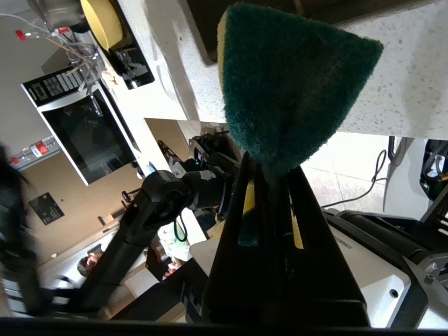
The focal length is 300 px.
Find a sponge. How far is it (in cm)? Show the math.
Location: (296, 64)
Edges: (257, 162), (306, 19)
Size in pixels = sqrt((306 - 257)**2 + (162 - 19)**2) = 151 px
True size ~ 4.6 cm
Depth = focal length * true size / size in pixels = 300 * 4.6 / 151 = 9.1 cm
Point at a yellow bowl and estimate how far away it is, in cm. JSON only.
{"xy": [102, 14], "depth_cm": 66.6}
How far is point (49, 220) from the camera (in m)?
2.959
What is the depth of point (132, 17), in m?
0.631
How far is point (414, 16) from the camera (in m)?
0.196
